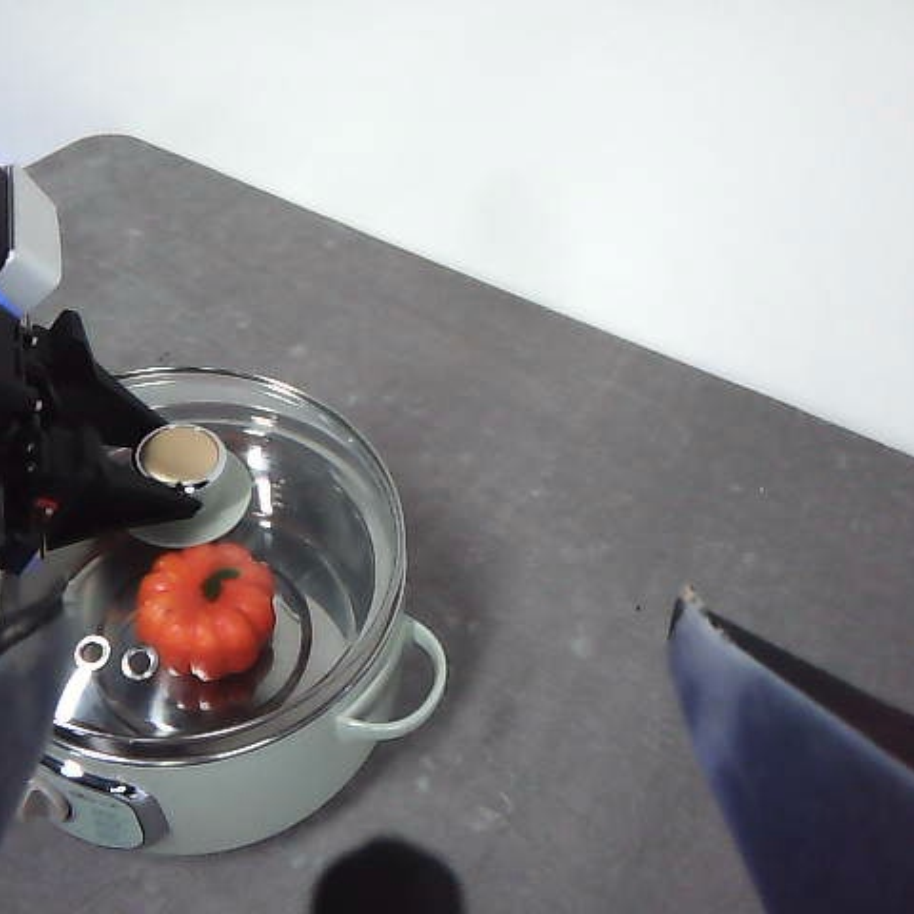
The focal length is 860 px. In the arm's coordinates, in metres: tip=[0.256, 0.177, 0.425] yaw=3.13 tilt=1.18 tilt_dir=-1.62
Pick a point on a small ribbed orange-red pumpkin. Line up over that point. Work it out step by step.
Small ribbed orange-red pumpkin: at (206, 606)
Spot straight below the gripper: below the picture
Offset right in the picture ≈ -0.061 m
Offset up in the picture ≈ 0.206 m
Picture right, in the arm's axes = (cos(yaw), sin(yaw)) = (cos(3.13), sin(3.13)) = (-1.000, 0.012)
Picture up, in the arm's axes = (-sin(yaw), cos(yaw)) = (-0.012, -1.000)
Move = offset right × picture right + offset up × picture up = -0.061 × (-1.000, 0.012) + 0.206 × (-0.012, -1.000) = (0.059, -0.207) m
New position = tip + move = (0.256, 0.177) + (0.059, -0.207) = (0.315, -0.030) m
Length of the move = √(0.059² + (-0.207)²) = 0.215 m
Lined up to begin with (within 0.02 m)? 0.215 ≥ 0.02, so no
